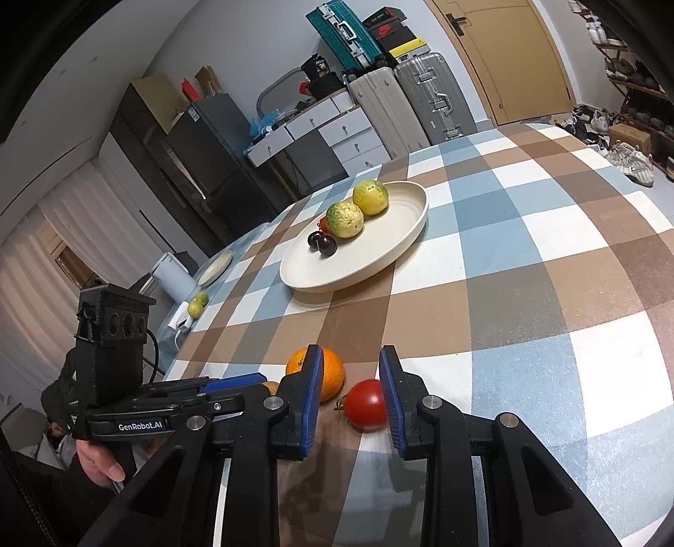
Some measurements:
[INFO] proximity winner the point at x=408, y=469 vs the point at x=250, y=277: point at x=408, y=469
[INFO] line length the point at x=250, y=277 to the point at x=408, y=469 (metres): 0.396
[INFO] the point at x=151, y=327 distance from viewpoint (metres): 1.030
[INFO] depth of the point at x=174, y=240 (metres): 2.732
